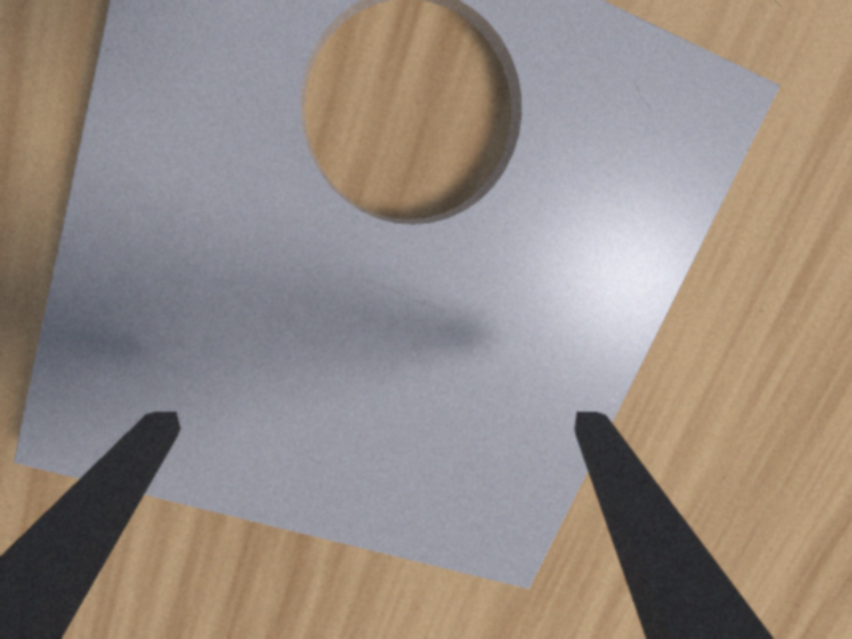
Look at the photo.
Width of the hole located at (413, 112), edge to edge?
About 5.0 centimeters
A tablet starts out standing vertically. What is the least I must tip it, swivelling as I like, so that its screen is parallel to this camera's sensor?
About 72 deg
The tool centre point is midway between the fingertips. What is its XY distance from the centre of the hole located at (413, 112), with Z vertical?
About 6.2 centimeters
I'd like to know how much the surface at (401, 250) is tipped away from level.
About 0 deg
